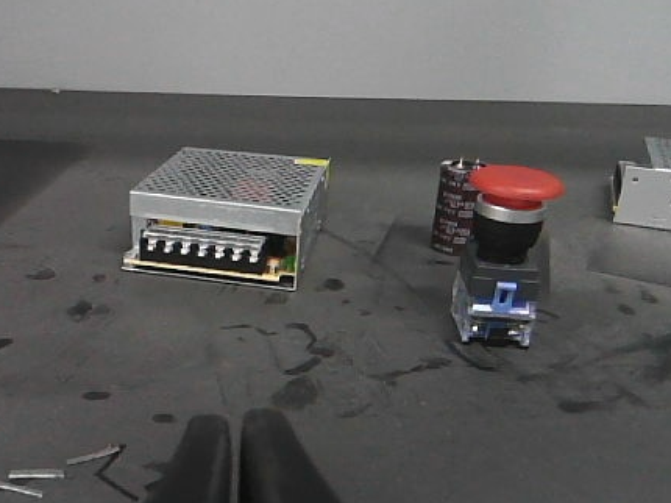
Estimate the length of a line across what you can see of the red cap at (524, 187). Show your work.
Actual size ~ 3.7 cm
Opposite edges: (476, 187), (564, 187)
Size in the image = 564 - 476 = 88 px
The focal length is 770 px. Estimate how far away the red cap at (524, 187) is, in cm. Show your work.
Distance = focal length * actual size / size in the image = 770 * 3.7 / 88 = 32.4 cm
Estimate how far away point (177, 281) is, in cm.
41.3
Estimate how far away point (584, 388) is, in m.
0.33
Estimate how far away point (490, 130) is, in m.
0.77
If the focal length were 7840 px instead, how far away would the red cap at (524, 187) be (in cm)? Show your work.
Distance = focal length * actual size / size in the image = 7840 * 3.7 / 88 = 329.6 cm
